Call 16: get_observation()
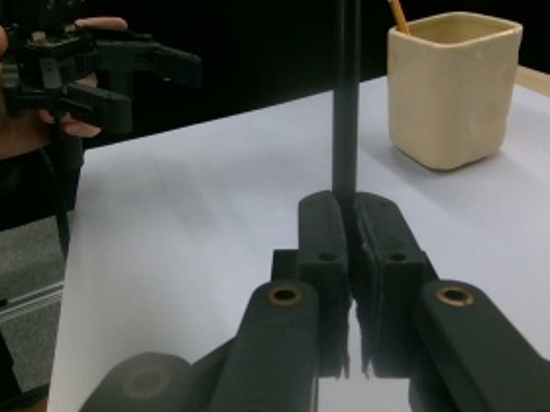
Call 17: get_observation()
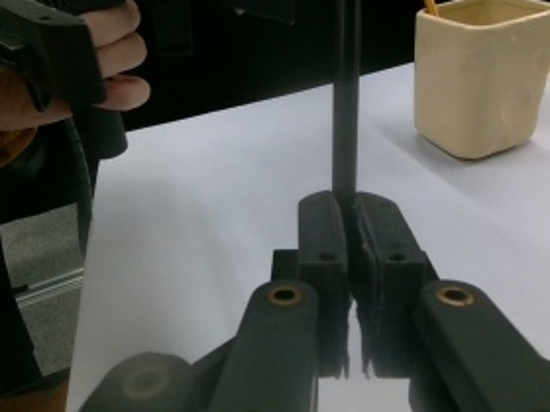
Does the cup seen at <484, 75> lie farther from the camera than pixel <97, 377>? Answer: yes
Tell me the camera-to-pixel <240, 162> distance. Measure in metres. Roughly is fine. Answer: 0.41
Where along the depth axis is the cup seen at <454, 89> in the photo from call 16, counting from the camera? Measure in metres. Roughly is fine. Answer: 0.31
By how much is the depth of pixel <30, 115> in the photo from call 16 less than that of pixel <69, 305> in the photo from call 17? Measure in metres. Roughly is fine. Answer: 0.98
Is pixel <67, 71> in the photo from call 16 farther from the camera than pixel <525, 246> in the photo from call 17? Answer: yes
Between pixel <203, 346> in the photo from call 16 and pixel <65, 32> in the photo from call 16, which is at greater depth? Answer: pixel <65, 32> in the photo from call 16
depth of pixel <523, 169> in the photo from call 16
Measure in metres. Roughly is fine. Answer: 0.34
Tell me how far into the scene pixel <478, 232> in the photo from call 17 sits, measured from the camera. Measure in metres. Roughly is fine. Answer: 0.27
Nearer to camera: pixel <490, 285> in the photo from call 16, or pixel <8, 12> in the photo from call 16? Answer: pixel <490, 285> in the photo from call 16
